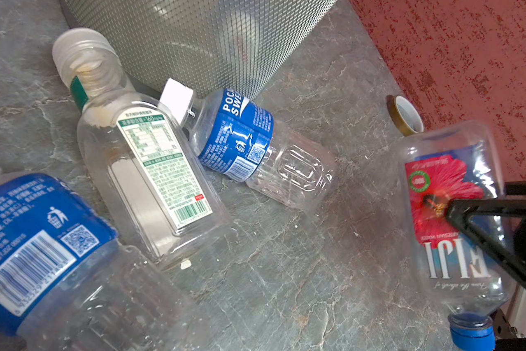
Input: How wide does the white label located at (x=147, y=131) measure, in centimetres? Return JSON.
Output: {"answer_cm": 2.8}
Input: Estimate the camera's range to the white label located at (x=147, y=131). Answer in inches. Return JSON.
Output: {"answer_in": 6.8}
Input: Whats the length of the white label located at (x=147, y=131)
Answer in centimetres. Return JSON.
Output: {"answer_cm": 7.6}
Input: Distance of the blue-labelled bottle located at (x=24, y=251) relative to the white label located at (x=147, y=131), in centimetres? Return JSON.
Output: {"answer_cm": 8.8}
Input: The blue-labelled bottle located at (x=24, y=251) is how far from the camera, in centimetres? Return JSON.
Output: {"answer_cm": 11.6}
